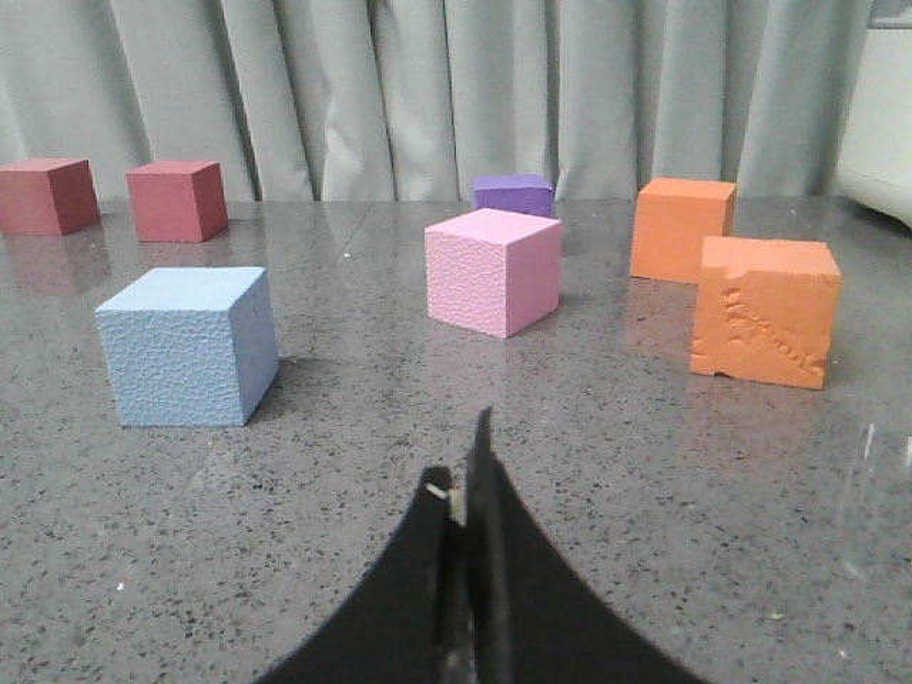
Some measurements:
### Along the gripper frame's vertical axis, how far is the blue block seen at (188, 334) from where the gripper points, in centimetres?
4.3 down

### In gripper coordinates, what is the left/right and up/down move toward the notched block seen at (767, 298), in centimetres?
14.9 to the right / 3.8 down

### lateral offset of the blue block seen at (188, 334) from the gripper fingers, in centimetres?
12.2 to the left

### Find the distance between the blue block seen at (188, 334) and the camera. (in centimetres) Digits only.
31.4

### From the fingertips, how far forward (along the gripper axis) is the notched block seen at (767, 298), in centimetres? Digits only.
23.0

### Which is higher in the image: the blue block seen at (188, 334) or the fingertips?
the blue block seen at (188, 334)

